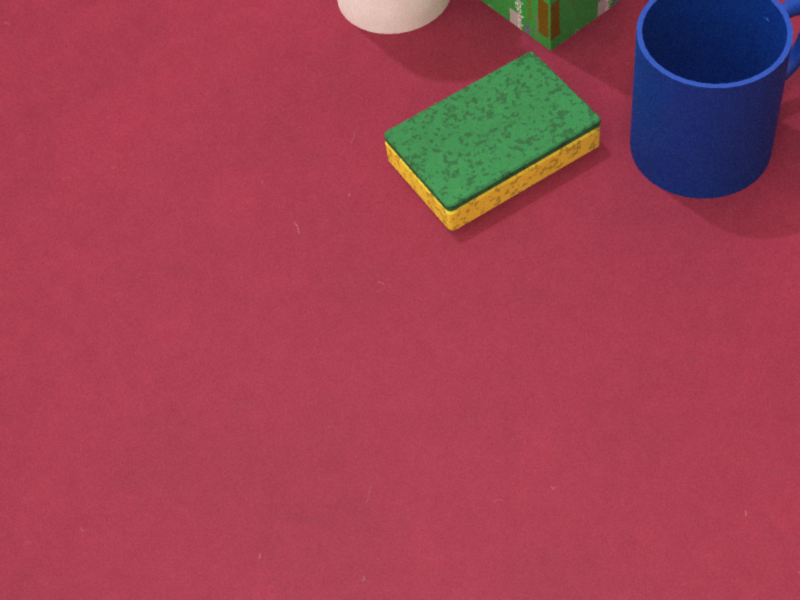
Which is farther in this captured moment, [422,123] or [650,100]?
[422,123]

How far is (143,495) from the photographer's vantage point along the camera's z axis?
2.397 ft

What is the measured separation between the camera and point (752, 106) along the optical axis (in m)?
0.743

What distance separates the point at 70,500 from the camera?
0.733 m

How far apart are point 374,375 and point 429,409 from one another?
37 mm

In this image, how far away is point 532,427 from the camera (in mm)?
730

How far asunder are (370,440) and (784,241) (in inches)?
10.12

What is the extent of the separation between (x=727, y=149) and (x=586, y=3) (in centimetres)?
15.9

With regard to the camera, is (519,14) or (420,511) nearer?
(420,511)

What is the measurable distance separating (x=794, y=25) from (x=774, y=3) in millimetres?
123

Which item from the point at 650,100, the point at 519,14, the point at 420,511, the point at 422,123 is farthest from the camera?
the point at 519,14

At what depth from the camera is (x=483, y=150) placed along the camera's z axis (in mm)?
806

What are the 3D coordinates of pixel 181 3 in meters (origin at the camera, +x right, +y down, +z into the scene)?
(-0.146, -0.198, 0.936)

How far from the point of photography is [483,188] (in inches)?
31.17

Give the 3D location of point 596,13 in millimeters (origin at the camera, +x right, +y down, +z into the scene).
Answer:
(124, -181, 886)

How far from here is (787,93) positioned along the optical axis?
0.840 metres

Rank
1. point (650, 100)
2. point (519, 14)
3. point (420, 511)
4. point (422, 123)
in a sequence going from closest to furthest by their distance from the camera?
point (420, 511)
point (650, 100)
point (422, 123)
point (519, 14)

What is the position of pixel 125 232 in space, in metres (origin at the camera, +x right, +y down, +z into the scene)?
(-0.163, -0.040, 0.830)

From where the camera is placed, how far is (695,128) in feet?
2.476

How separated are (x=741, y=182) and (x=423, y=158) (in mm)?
182

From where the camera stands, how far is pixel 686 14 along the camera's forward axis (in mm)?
790

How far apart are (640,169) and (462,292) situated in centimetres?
13.2
